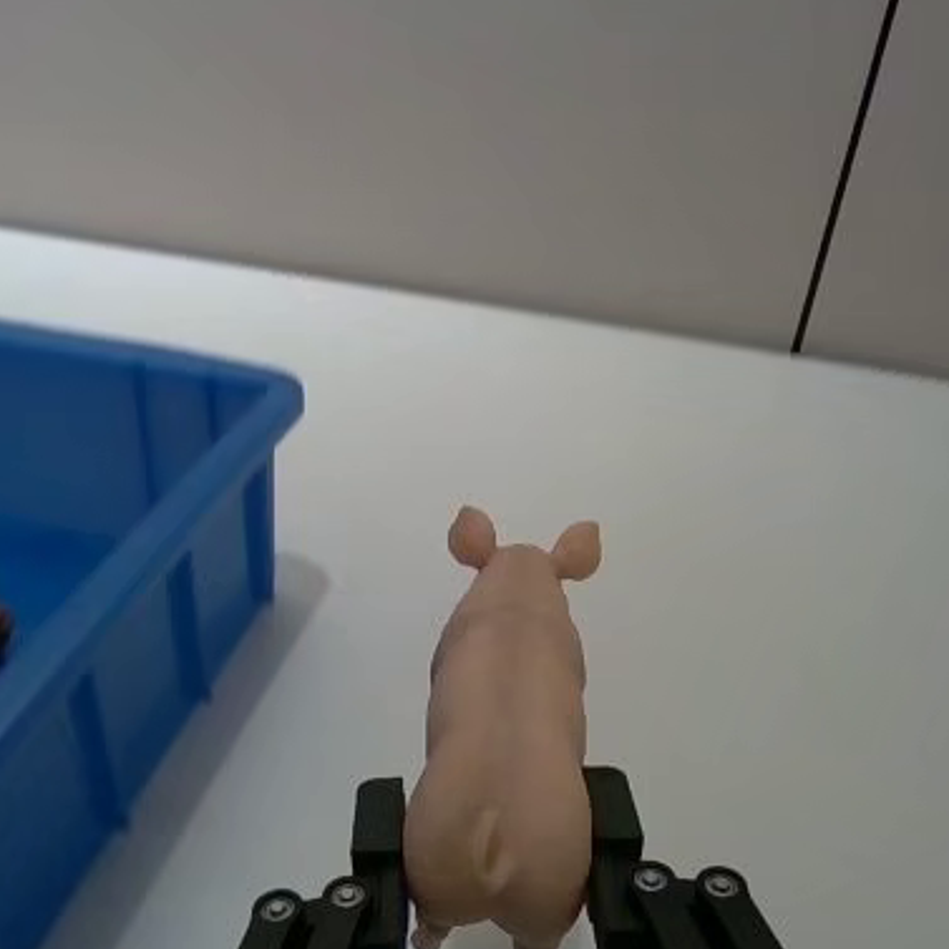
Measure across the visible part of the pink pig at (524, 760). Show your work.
Physical size ≈ 2.6 cm
Endpoints: (427, 749), (582, 768)
Size in the image = √((582 - 427)² + (768 - 749)²) = 156 px
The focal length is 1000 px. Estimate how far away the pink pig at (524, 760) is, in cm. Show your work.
Depth = focal length · physical size / size in the image = 1000 · 2.6 / 156 = 16.7 cm
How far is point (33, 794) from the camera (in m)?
0.196
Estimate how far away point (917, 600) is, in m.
0.352
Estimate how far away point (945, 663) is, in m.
0.323
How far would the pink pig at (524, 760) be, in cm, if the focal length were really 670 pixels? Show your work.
Depth = focal length · physical size / size in the image = 670 · 2.6 / 156 = 11.2 cm
